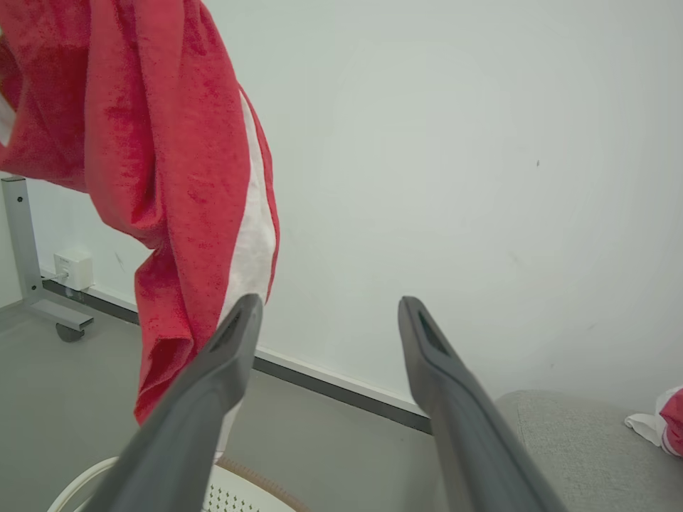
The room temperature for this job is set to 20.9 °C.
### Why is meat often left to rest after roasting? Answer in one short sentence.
Resting helps the meat hold on to its juices when it is cut.

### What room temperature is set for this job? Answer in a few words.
20.9 °C

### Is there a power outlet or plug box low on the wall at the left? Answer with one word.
Yes

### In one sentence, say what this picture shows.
A gripper's view of a room where red and white cloth hangs over a light-coloured container near a white wall.

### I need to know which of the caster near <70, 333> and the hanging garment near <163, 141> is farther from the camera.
caster

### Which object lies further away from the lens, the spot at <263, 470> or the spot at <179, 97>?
spot at <263, 470>

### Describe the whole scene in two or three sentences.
A red and white piece of fabric hangs in the upper left, above a pale, perforated basket-like container on a grey floor. Two dark gripper fingers reach in from the bottom, with a plain white wall behind them. On the right is a grey upholstered surface with another bit of red and white fabric on it, and a metal stand with a wheel is at the left.

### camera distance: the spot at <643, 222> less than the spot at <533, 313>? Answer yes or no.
Yes

